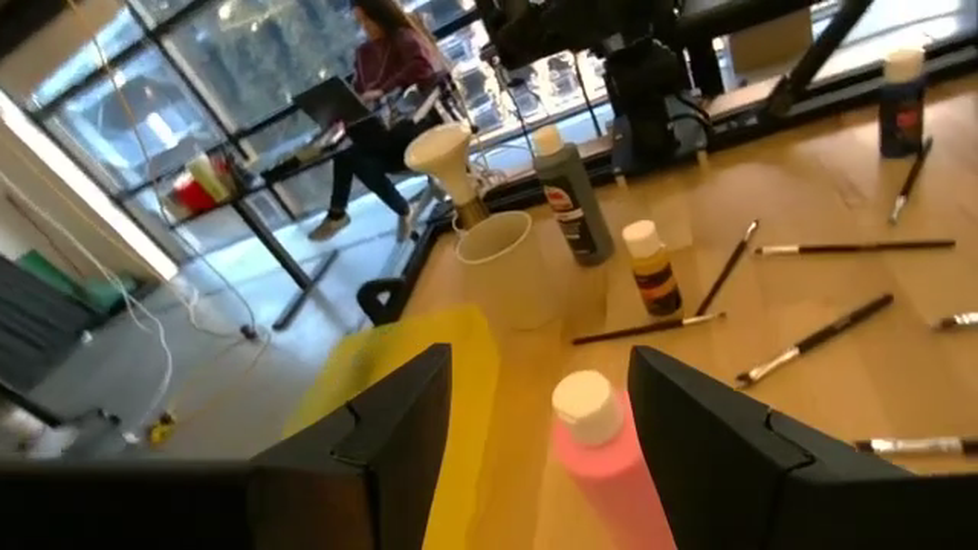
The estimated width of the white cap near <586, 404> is 26 millimetres.
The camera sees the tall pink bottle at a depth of 223 millimetres.
